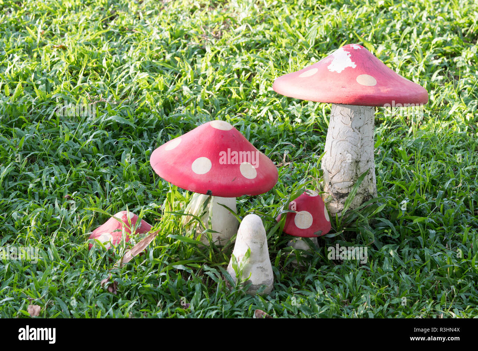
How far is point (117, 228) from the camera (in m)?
2.977
